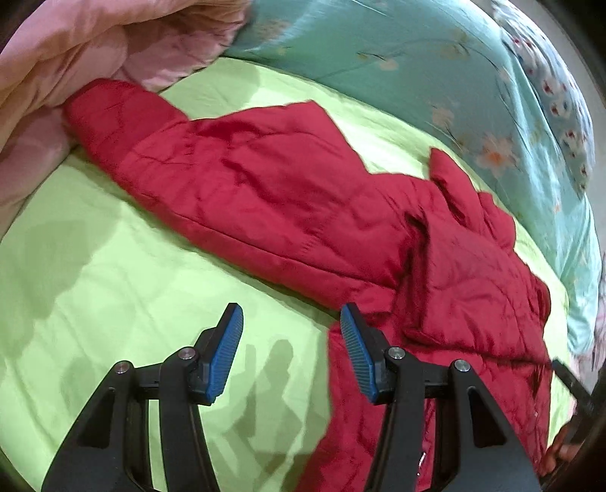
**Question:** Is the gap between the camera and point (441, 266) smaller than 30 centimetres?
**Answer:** yes

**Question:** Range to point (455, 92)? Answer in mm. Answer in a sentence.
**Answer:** In this image, the depth of point (455, 92) is roughly 265 millimetres.

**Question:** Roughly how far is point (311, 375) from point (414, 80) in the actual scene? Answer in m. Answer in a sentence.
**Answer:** The distance separating point (311, 375) and point (414, 80) is roughly 0.446 metres.

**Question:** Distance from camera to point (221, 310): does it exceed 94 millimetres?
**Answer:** yes

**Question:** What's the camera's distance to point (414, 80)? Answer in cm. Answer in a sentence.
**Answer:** The z-distance from the camera to point (414, 80) is 28.3 centimetres.

